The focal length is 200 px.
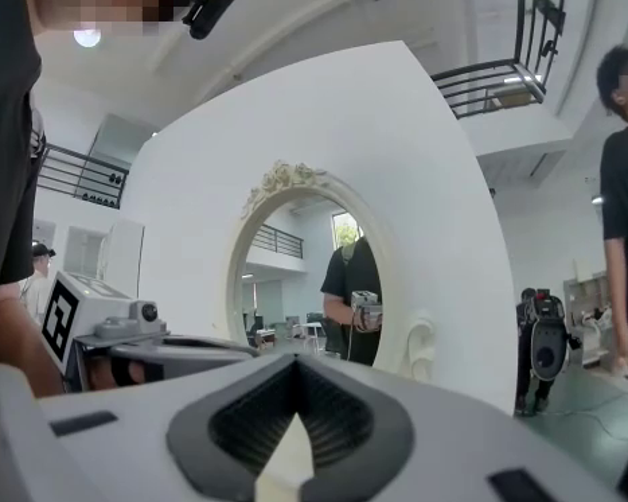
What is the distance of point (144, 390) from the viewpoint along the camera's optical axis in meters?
0.048

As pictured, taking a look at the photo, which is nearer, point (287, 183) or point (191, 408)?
point (191, 408)

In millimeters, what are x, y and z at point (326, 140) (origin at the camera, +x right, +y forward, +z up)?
(36, 548, 319)

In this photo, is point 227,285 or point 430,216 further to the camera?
point 227,285

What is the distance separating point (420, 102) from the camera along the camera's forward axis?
1.433 feet

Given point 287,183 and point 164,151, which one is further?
point 164,151

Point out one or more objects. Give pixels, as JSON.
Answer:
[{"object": "mirror", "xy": [312, 265]}]

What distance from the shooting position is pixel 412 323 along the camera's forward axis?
0.335 meters

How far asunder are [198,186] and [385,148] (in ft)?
2.869

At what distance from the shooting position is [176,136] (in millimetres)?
1337

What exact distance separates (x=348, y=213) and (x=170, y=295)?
957mm

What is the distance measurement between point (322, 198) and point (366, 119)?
0.261 m

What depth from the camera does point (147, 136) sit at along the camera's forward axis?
3615 mm

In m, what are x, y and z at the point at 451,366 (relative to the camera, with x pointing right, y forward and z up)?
(0.262, 0.312, -0.217)

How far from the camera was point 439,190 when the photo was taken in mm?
385

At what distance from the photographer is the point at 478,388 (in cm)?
28.1

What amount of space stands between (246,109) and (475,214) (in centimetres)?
100.3

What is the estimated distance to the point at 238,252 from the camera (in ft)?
2.026
